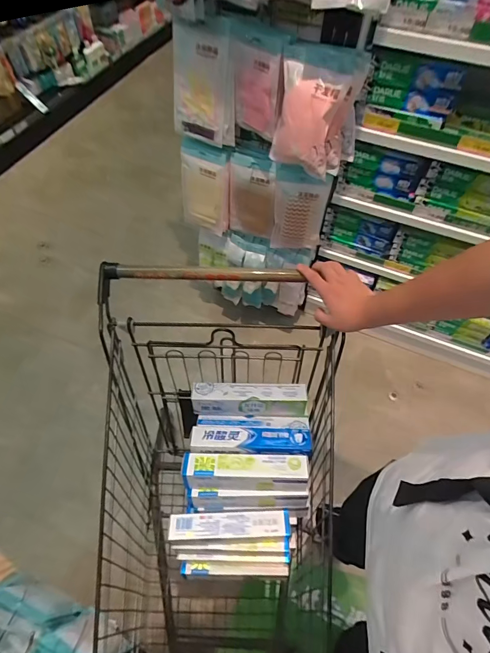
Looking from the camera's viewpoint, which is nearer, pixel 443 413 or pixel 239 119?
pixel 239 119

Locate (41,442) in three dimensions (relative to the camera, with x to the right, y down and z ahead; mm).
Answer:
(-718, 411, 1314)

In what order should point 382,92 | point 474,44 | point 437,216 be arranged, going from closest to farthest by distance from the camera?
point 474,44 < point 382,92 < point 437,216

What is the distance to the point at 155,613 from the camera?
0.78 meters

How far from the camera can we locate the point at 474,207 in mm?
1060

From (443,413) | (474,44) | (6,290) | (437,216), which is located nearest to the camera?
(474,44)

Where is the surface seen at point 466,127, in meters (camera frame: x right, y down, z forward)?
(0.556, -0.499, 0.934)

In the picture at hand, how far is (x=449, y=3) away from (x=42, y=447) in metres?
1.65

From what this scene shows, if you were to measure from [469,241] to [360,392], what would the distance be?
676 millimetres

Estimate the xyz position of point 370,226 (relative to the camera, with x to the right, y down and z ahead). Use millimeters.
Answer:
(425, -339, 1257)

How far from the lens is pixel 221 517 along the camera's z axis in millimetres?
707

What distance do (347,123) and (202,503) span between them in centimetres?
89.4

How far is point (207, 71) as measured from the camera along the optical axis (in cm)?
93.0

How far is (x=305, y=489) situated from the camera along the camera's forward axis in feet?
2.24

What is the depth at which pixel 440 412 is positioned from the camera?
4.741 ft

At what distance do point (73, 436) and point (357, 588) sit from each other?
3.454ft

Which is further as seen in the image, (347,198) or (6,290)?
(6,290)

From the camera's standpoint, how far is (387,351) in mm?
1538

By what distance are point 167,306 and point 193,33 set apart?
3.305ft

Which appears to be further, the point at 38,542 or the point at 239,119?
the point at 38,542

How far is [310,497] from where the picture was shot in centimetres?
70.9

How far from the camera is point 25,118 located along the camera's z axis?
7.414 ft

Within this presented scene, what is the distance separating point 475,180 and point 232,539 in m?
1.07
